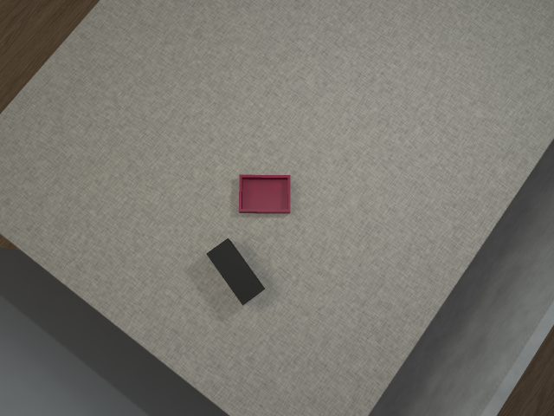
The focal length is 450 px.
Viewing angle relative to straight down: 9 degrees
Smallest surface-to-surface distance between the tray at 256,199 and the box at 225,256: 0.058 metres
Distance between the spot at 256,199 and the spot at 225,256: 0.140 metres
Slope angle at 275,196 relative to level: 0 degrees
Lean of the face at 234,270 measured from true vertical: 90 degrees
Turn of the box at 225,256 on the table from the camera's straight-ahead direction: 37 degrees
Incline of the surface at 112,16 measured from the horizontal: 0 degrees
